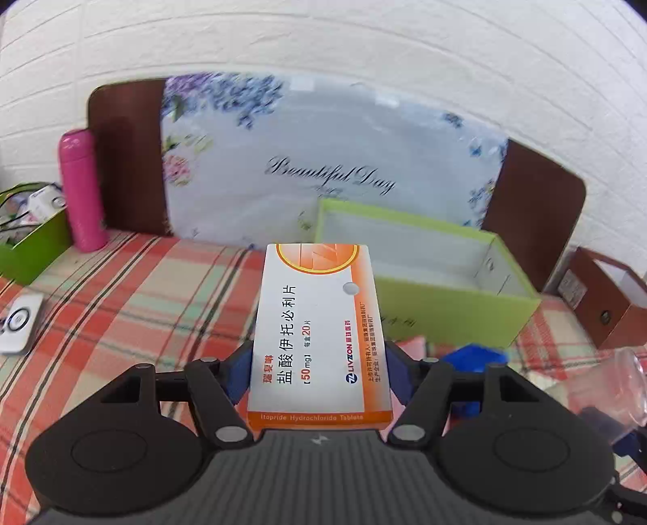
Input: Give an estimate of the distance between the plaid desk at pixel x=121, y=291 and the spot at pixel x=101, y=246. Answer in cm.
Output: About 14.4 centimeters, straight-line.
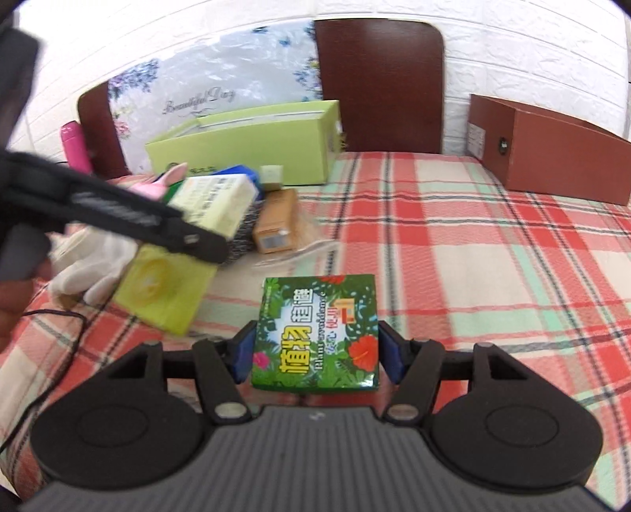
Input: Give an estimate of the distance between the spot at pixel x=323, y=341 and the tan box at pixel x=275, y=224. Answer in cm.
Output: About 15.4 centimeters, straight-line.
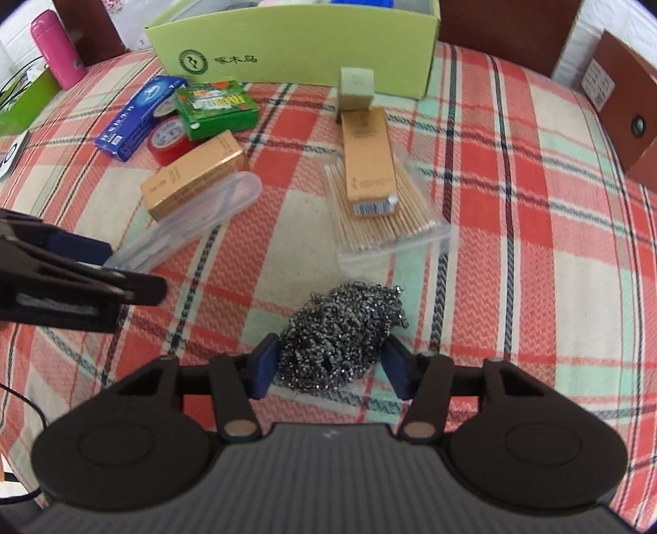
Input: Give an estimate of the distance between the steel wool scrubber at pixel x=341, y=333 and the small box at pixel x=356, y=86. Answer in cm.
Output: About 15.5 centimeters, straight-line.
